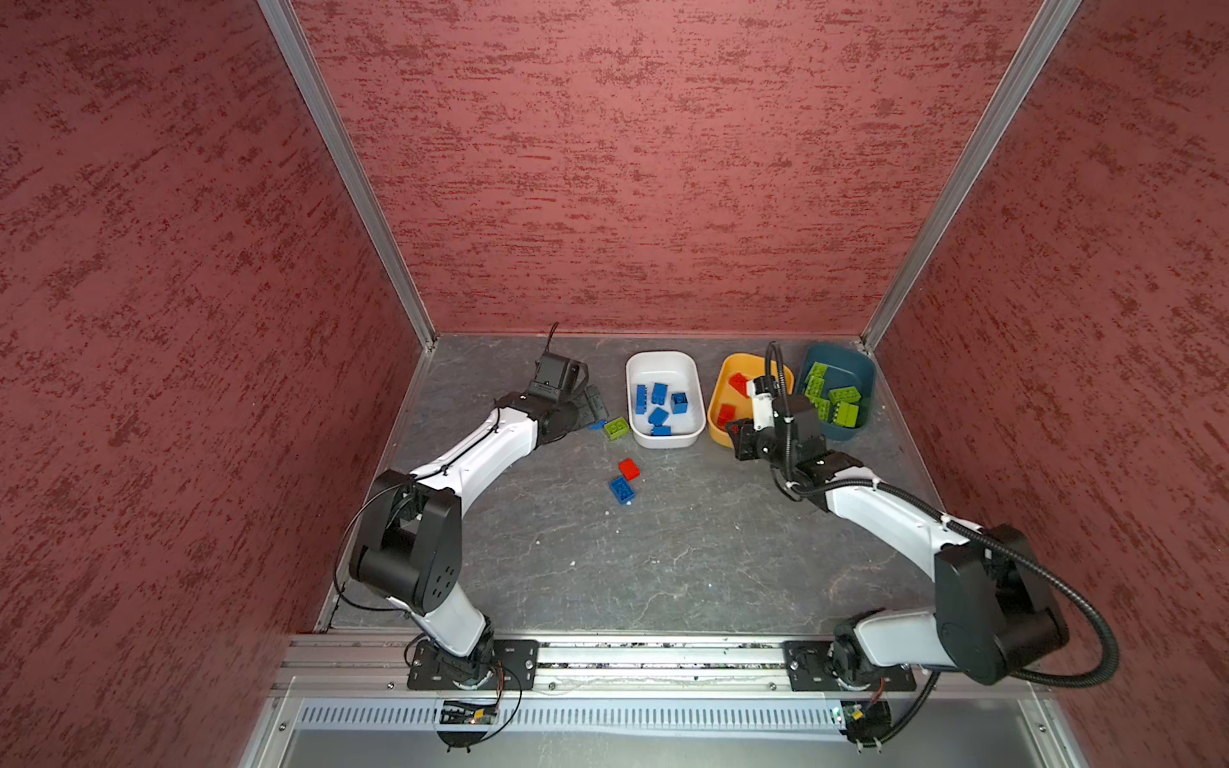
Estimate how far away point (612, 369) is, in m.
1.177
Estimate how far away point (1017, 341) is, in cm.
81.2
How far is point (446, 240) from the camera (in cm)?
104.9
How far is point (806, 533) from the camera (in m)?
0.909
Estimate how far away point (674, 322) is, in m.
1.235
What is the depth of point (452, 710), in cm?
73.9
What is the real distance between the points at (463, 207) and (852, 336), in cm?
104.2
